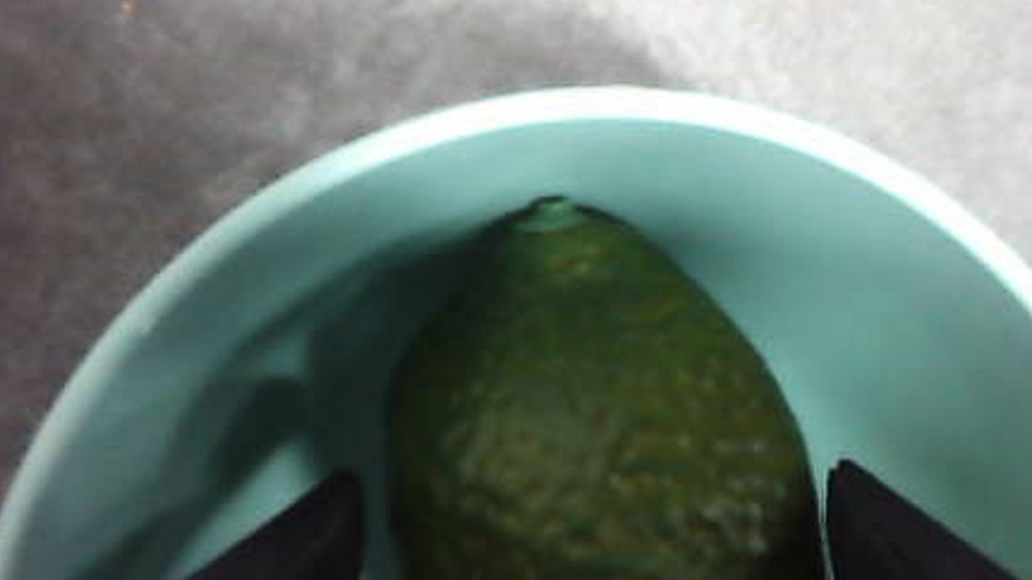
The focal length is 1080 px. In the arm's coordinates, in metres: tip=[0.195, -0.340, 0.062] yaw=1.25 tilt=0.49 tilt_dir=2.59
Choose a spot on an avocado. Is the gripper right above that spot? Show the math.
Avocado: pixel (606, 526)
Going straight down, the gripper lands at: (608, 497)
Error right in the image ≈ -0.003 m
Error up in the image ≈ 0.000 m
Image right, in the arm's axes = (cos(yaw), sin(yaw)) = (cos(1.25), sin(1.25)) = (0.315, 0.949)
Image up, in the arm's axes = (-sin(yaw), cos(yaw)) = (-0.949, 0.315)
Move = error right × image right + error up × image up = -0.003 × (0.315, 0.949) + 0.000 × (-0.949, 0.315) = (-0.001, -0.003) m
New position = tip + move = (0.195, -0.340) + (-0.001, -0.003) = (0.194, -0.343) m
Length of the move = √((-0.001)² + (-0.003)²) = 0.003 m
Lined up (within 0.02 m)? 0.003 < 0.02, so yes
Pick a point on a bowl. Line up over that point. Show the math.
Bowl: pixel (178, 382)
Going straight down, the gripper lands at: (608, 497)
Error right in the image ≈ -0.045 m
Error up in the image ≈ 0.014 m
Image right, in the arm's axes = (cos(yaw), sin(yaw)) = (cos(1.25), sin(1.25)) = (0.315, 0.949)
Image up, in the arm's axes = (-sin(yaw), cos(yaw)) = (-0.949, 0.315)
Move = error right × image right + error up × image up = -0.045 × (0.315, 0.949) + 0.014 × (-0.949, 0.315) = (-0.027, -0.038) m
New position = tip + move = (0.195, -0.340) + (-0.027, -0.038) = (0.168, -0.378) m
Length of the move = √((-0.027)² + (-0.038)²) = 0.047 m
Lined up to begin with (within 0.02 m)? 0.047 ≥ 0.02, so no
